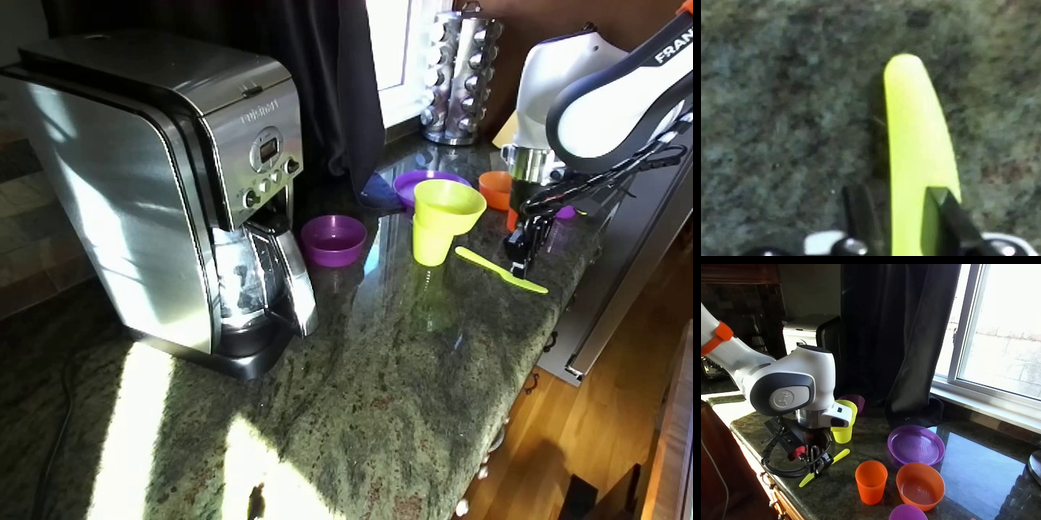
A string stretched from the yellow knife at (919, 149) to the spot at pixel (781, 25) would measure 2.2 inches.
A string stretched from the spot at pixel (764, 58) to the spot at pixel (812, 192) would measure 1.7 inches.
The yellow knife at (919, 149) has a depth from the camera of 6.8 inches.
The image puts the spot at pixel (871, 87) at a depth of 6.9 inches.
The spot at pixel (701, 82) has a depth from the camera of 6.6 inches.
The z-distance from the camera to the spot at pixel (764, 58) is 6.7 inches.
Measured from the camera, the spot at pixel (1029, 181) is 7.4 inches away.
